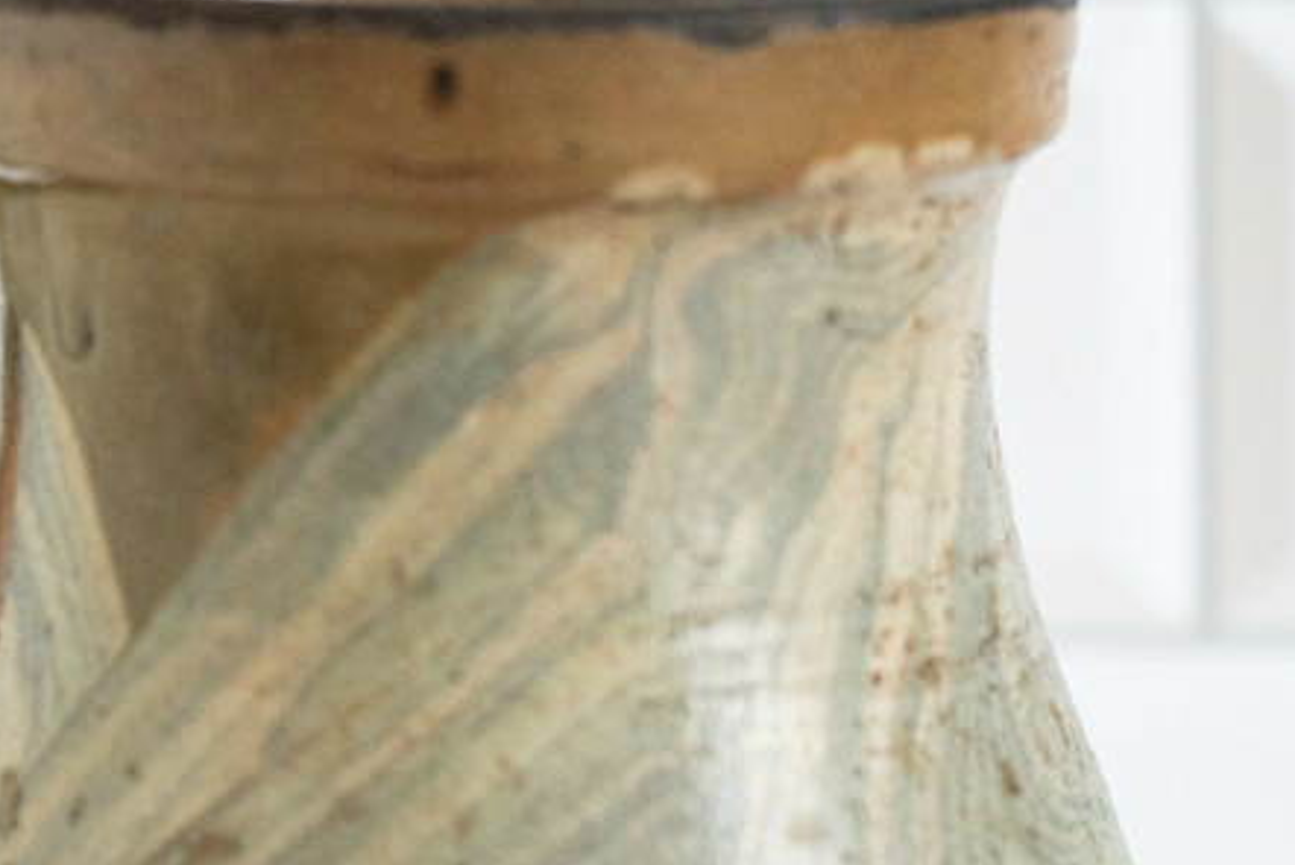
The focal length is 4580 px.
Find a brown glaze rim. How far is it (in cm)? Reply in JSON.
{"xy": [563, 10], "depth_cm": 37.7}
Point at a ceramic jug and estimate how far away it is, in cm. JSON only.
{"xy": [429, 637], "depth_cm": 39.1}
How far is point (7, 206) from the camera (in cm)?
41.3
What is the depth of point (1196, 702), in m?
0.695
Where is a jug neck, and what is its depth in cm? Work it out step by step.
Location: (499, 362)
Opposite edges: (16, 362), (982, 370)
Size in pixels = √((982 - 16)² + (370 - 362)²) = 966 px
True size ≈ 8.3 cm
Distance = focal length × true size / size in pixels = 4580 × 8.3 / 966 = 39.4 cm
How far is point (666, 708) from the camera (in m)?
0.392
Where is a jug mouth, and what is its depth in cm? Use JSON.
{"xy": [484, 45], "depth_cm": 37.7}
